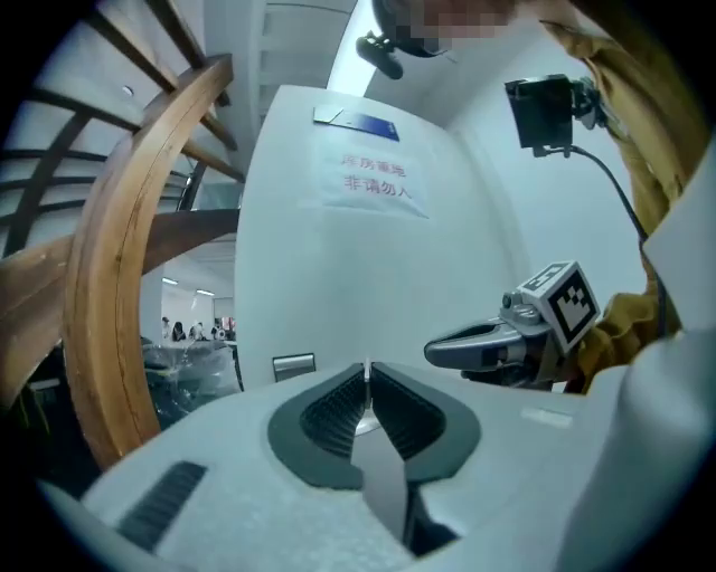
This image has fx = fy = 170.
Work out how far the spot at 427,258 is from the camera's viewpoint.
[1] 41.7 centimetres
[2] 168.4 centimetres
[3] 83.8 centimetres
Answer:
[1]
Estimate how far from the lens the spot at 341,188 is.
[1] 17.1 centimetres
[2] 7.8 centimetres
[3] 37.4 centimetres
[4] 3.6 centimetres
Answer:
[3]
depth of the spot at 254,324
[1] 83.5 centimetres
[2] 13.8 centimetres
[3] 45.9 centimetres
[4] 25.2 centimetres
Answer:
[4]
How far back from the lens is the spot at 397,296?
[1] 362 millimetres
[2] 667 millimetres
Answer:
[1]
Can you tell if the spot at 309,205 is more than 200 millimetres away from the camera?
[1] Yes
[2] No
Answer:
[1]
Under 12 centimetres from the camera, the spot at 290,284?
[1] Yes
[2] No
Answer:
[2]
